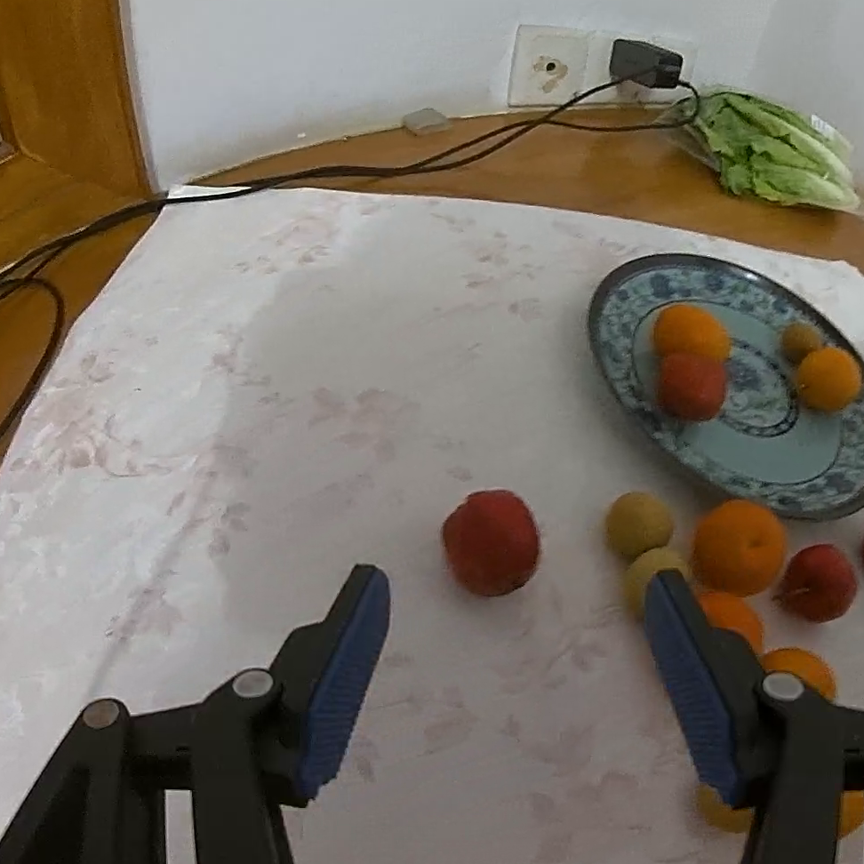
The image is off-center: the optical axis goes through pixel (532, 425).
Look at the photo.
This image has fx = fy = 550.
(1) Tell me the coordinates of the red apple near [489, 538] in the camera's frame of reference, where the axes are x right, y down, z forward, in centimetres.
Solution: (-0.7, 3.1, 16.4)
